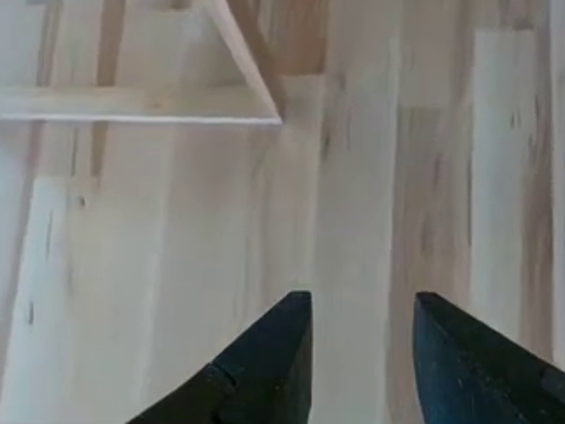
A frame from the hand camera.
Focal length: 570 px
Is point (212, 155) more in the foreground than point (511, 365)? Nope.
Tell me the distance from the viewpoint to point (85, 102). I need it in millimetres. A rough figure will do. Write numbers in words. Three hundred sixty-seven millimetres.
What's the distance from my viewpoint to point (22, 71), in millimetres? A rough figure will do. Write numbers in words. Three hundred eighty-four millimetres.
what depth is point (92, 162) at
I need it in millimetres. A rough figure will do. Write numbers in words. Three hundred sixty-two millimetres.
200 millimetres — is point (173, 87) closer than that to the camera? Nope.
